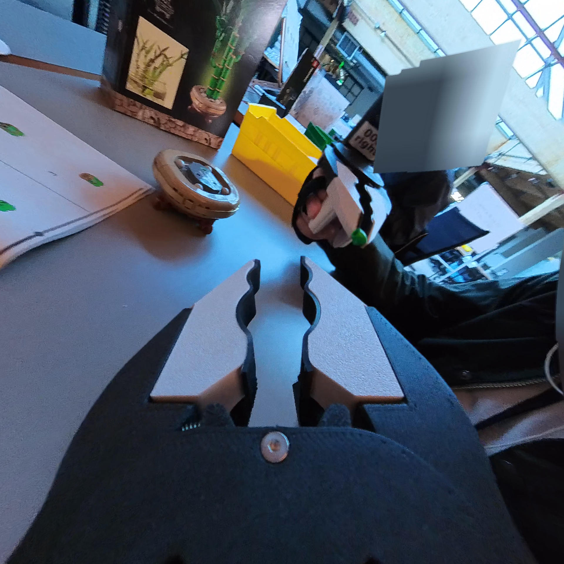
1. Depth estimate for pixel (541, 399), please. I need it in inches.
9.3 inches.
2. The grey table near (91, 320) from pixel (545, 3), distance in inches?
298.1 inches.
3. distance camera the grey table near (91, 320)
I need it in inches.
6.6 inches.
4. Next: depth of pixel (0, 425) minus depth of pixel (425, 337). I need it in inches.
-10.2 inches.
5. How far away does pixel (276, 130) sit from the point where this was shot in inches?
18.5 inches.
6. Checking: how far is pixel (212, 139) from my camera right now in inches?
18.3 inches.
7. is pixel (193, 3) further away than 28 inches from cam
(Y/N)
N.
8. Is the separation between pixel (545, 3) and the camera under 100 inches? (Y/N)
N.
